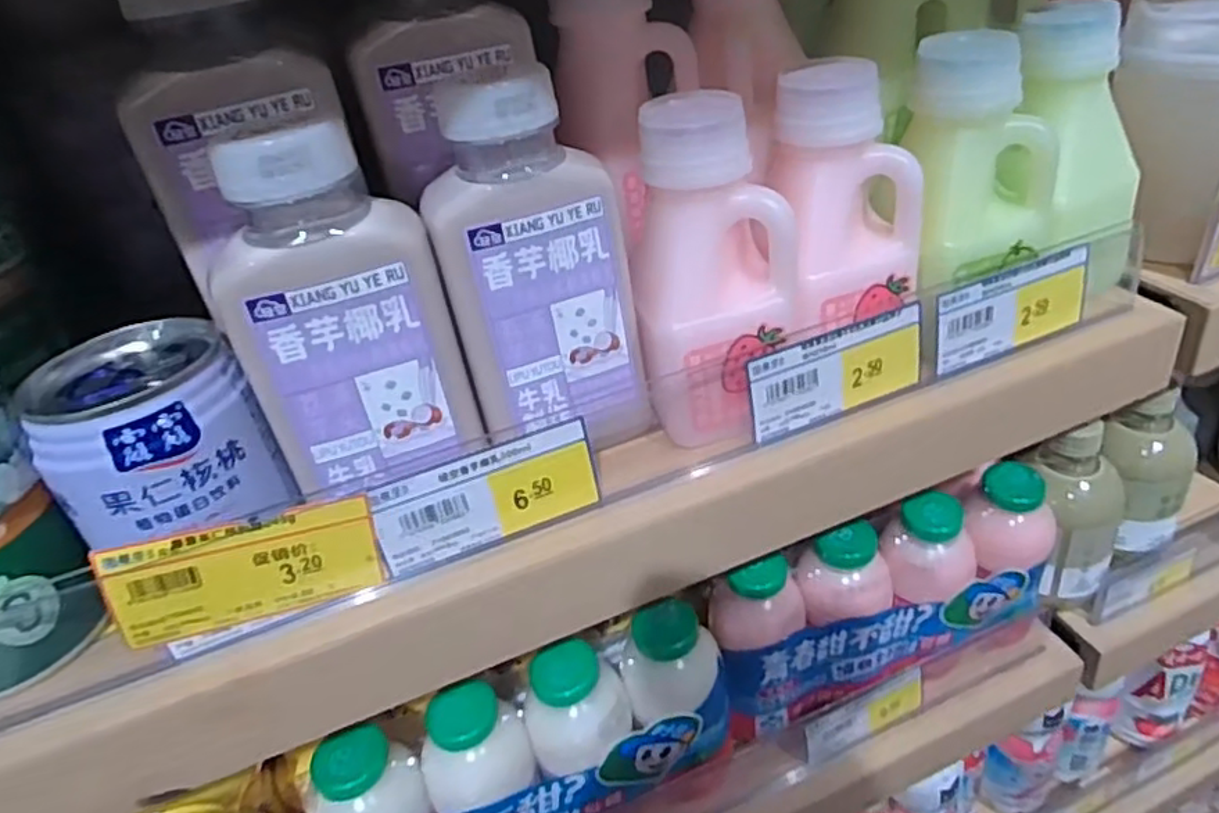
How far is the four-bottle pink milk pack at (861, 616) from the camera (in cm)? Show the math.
Edges: (725, 664), (1057, 526)
Real size ≈ 20.8 cm
Apparent size = √((1057 − 725)² + (664 − 526)²) = 360 px
Focal length ≈ 780 px
Distance = focal length × real size / apparent size = 780 × 20.8 / 360 = 45.1 cm
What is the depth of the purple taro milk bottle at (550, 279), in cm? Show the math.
Edges: (484, 72), (602, 448)
Real size ≈ 15.0 cm
Apparent size = √((602 − 484)² + (448 − 72)²) = 394 px
Distance = focal length × real size / apparent size = 780 × 15.0 / 394 = 29.7 cm
